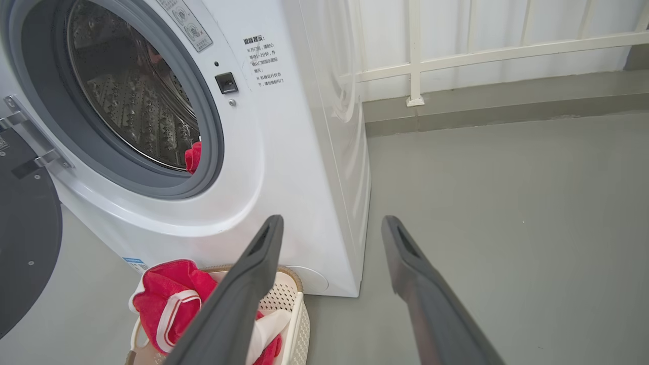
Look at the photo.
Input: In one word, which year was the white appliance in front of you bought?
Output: Unknown
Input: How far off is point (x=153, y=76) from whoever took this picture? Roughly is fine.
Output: 66 centimeters
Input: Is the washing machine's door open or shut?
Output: The washing machine's door is open.
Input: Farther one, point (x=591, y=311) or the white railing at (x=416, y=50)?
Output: the white railing at (x=416, y=50)
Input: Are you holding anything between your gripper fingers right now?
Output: No, nothing.
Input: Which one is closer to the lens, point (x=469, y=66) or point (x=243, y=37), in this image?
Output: point (x=243, y=37)
